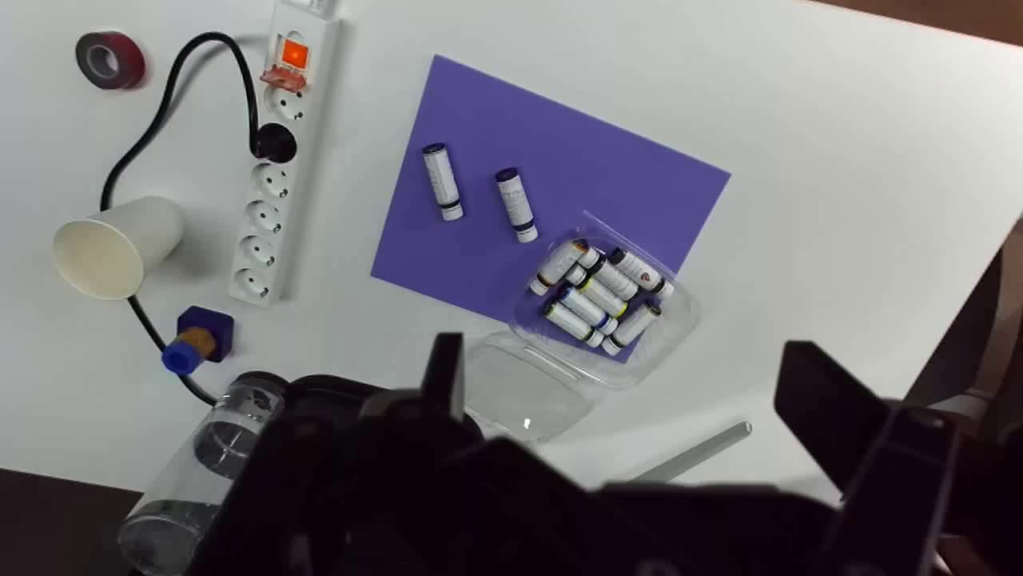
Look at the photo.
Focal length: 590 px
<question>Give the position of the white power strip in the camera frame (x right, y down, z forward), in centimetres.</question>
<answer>-19.1, -23.6, 53.3</answer>
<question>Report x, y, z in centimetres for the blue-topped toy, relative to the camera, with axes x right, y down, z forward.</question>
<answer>-36.2, 5.6, 68.4</answer>
